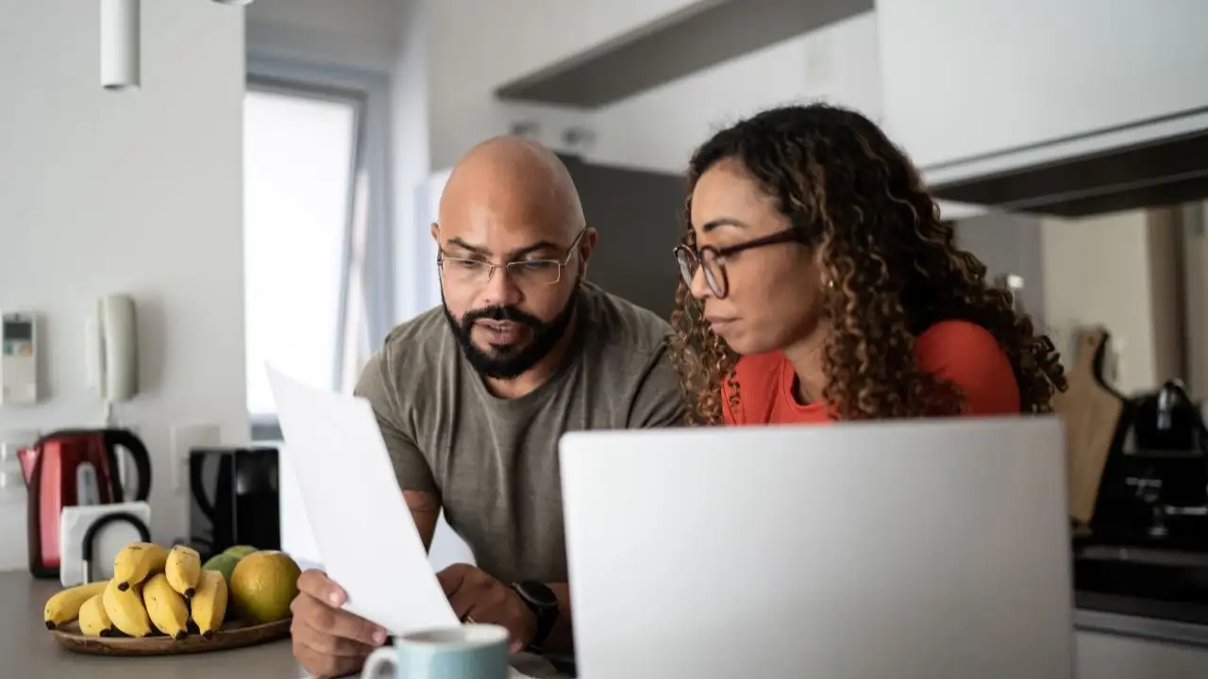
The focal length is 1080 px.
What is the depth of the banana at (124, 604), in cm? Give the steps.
Edges: (115, 577), (137, 637)
True size ≈ 7.1 cm
Size in pixels = sqrt((137 - 115)^2 + (637 - 577)^2) = 64 px
Distance from the camera = focal length * true size / size in pixels = 1080 * 7.1 / 64 = 119.8 cm
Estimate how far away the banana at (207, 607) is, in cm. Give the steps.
Edges: (205, 570), (205, 637)
True size ≈ 7.6 cm
Size in pixels = 637 - 570 = 67 px
Distance from the camera = focal length * true size / size in pixels = 1080 * 7.6 / 67 = 122.5 cm
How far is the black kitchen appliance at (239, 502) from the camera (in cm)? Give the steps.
Edges: (210, 447), (210, 556)
True size ≈ 18.8 cm
Size in pixels = 556 - 447 = 109 px
Distance from the camera = focal length * true size / size in pixels = 1080 * 18.8 / 109 = 186.3 cm
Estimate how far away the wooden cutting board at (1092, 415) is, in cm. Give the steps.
Edges: (1101, 326), (1081, 531)
True size ≈ 40.2 cm
Size in pixels = sqrt((1101 - 1081)^2 + (531 - 326)^2) = 206 px
Distance from the camera = focal length * true size / size in pixels = 1080 * 40.2 / 206 = 210.8 cm
